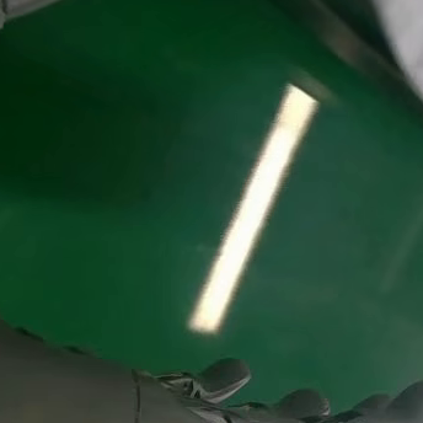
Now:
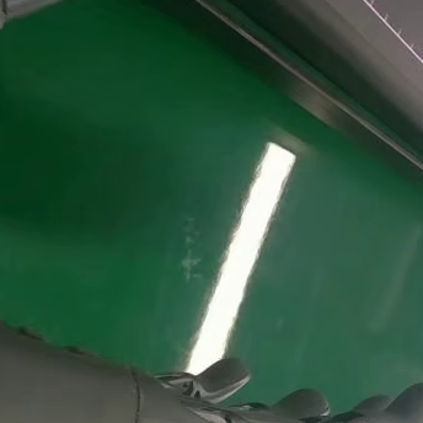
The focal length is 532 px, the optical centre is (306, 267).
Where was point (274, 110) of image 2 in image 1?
[297, 48]
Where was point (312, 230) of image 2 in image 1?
[324, 183]
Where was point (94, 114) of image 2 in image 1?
[102, 45]
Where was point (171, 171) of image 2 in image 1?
[181, 111]
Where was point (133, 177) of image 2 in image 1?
[141, 115]
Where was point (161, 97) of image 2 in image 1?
[174, 31]
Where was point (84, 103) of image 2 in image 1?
[92, 32]
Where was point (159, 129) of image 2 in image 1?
[170, 65]
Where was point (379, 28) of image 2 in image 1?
out of view
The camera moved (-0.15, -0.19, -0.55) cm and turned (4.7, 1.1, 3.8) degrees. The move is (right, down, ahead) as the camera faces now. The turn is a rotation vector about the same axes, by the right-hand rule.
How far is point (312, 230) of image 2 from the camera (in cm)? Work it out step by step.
Same point in image 1: (324, 183)
Lens distortion: small
Without the rotation = (324, 183) rotated by (-4.7, -1.1, -3.8) degrees = (310, 227)
Parallax in y = 227 - 230 = -3 px, too small to triangulate
Depth ≈ 31.2 cm
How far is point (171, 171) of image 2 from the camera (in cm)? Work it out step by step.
Same point in image 1: (181, 111)
Lens distortion: small
Without the rotation = (181, 111) rotated by (-4.7, -1.1, -3.8) degrees = (164, 165)
Parallax in x = 164 - 171 = -7 px, too small to triangulate
Depth ≈ 24.3 cm
